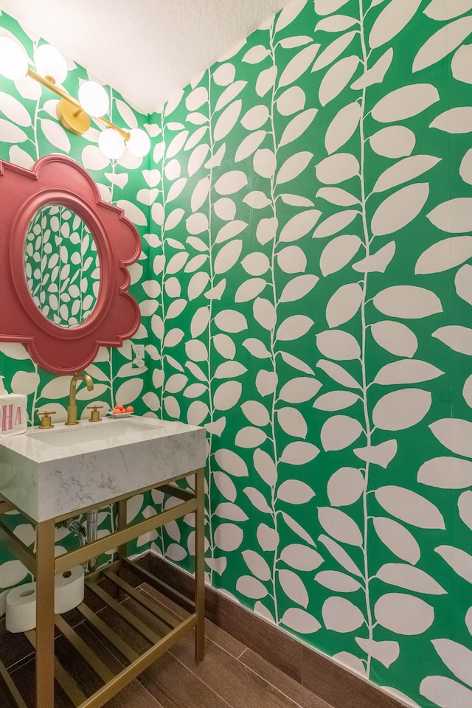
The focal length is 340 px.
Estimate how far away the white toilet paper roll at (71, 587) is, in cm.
137.4
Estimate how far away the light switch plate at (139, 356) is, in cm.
181.7
